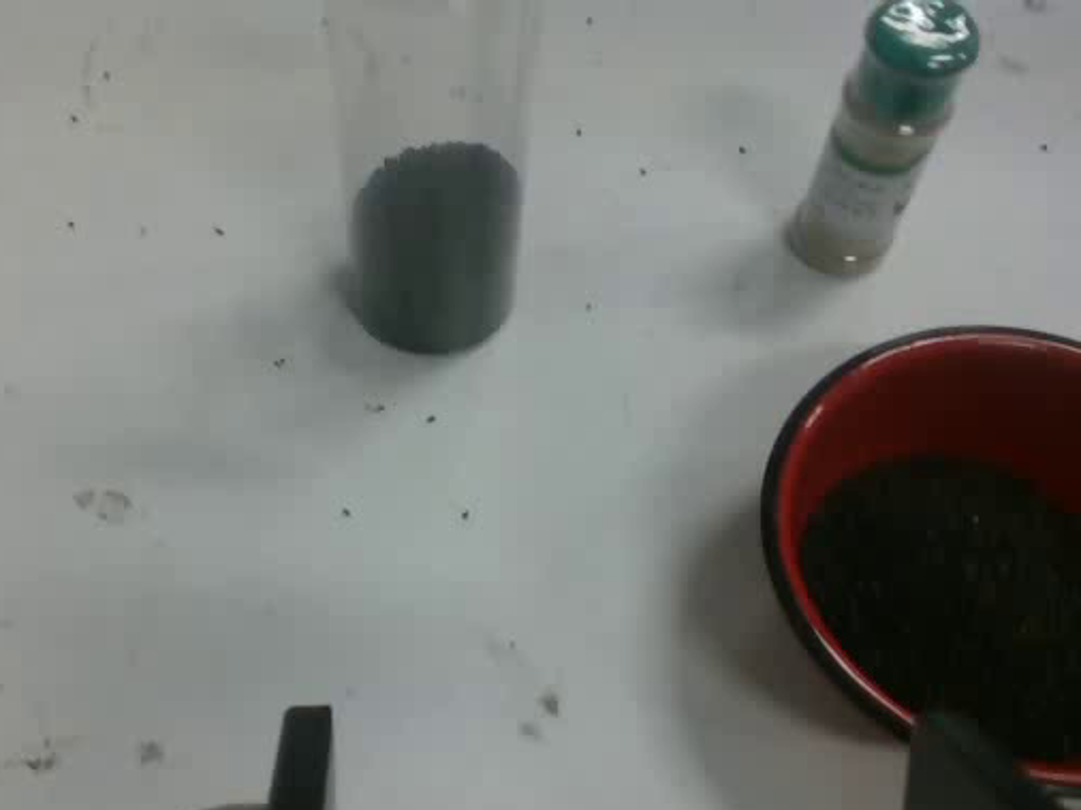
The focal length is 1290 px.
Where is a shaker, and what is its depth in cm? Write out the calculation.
Location: (881, 139)
Endpoints: (836, 115), (929, 152)
Apparent size = √((929 − 836)² + (152 − 115)²) = 100 px
Real size ≈ 3.4 cm
Depth = focal length × real size / apparent size = 1290 × 3.4 / 100 = 43.9 cm
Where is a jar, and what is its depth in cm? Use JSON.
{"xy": [436, 216], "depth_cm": 42.8}
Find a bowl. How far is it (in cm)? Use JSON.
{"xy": [827, 426], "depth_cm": 41.7}
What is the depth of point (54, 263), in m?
0.523
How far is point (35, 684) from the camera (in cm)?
43.6
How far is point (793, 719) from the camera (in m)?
0.423
